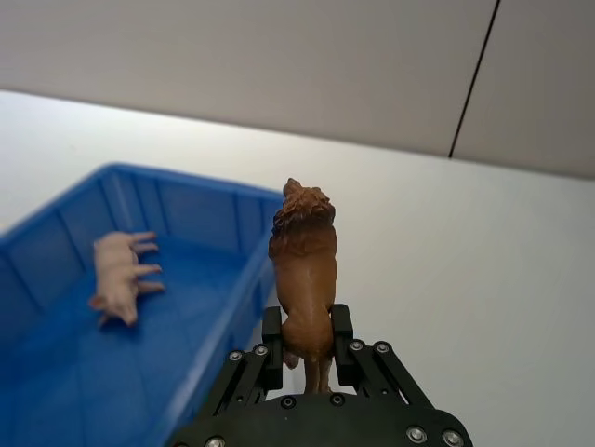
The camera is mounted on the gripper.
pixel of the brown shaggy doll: (303,262)
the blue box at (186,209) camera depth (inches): 12.8
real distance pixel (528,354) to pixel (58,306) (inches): 14.4
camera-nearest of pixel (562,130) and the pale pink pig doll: pale pink pig doll
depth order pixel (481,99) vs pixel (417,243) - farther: pixel (481,99)
